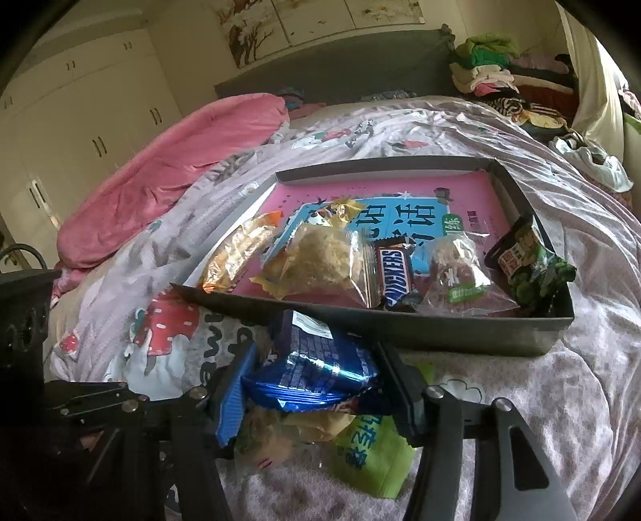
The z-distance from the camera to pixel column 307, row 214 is 27.4 centimetres.
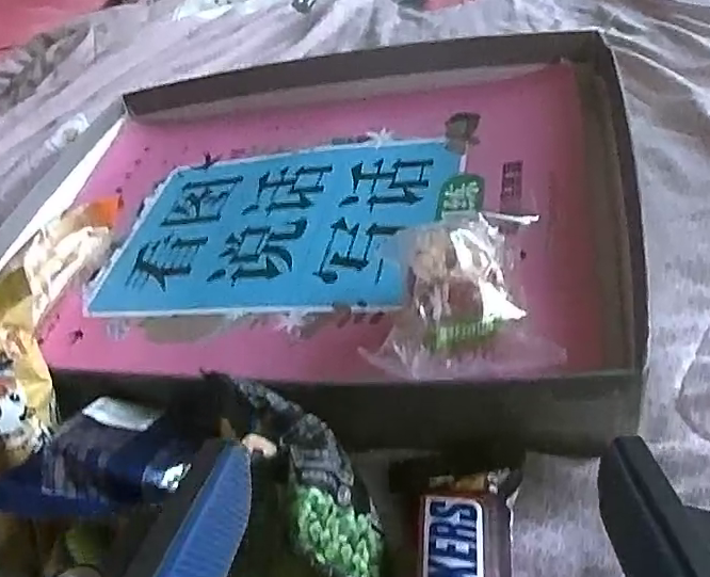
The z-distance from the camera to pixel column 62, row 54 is 58.6 centimetres.
